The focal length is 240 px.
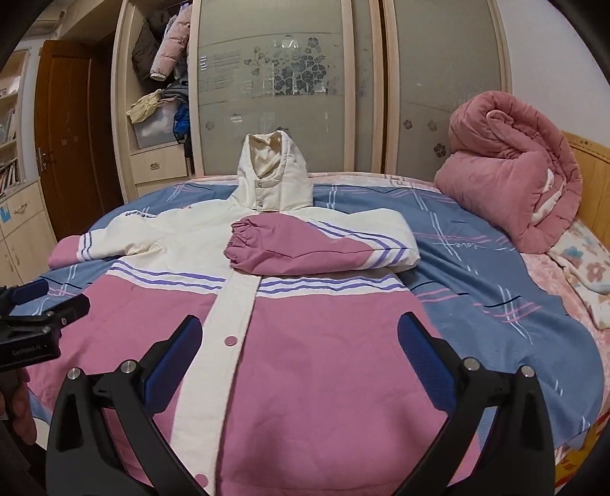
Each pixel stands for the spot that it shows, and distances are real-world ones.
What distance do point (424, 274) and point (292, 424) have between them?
1.094ft

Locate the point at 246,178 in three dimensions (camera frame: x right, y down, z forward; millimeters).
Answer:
(-149, -189, 600)

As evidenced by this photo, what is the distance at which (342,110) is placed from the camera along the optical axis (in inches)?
38.29

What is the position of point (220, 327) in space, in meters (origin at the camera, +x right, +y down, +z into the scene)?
(-0.100, 0.096, 0.264)

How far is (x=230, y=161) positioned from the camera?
3.652ft

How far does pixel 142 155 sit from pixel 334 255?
142.9 centimetres

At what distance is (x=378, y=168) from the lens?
1.13m

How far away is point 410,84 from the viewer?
33.98 inches

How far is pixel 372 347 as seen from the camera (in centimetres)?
23.1

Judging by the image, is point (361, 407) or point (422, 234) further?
point (422, 234)

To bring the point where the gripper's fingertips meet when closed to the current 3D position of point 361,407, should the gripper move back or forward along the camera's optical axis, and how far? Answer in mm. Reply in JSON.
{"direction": "forward", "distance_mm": 42}

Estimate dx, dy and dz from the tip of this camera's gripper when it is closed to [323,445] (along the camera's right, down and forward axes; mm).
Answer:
(17, 127, 14)

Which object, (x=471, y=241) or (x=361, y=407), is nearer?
(x=361, y=407)

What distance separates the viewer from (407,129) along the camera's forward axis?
39.04 inches

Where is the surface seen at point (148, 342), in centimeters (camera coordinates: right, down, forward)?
(-18.3, 11.2, 22.0)

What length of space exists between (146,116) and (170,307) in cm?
133.0

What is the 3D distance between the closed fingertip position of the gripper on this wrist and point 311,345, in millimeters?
127

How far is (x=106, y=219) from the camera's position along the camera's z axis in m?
0.63

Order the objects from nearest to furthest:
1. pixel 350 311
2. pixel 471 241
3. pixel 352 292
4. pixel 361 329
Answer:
pixel 361 329
pixel 350 311
pixel 352 292
pixel 471 241

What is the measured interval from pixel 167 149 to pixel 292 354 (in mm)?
1364

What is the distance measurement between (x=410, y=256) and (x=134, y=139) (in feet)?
5.33

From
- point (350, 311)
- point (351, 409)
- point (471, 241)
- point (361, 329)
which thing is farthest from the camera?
point (471, 241)

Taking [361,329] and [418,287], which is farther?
[418,287]

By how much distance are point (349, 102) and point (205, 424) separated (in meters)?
1.20

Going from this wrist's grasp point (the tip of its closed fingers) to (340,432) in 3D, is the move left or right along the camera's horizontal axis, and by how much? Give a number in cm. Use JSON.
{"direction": "right", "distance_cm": 3.1}

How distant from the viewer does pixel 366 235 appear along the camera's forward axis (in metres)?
0.39

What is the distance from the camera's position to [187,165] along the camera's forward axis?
3.831 ft
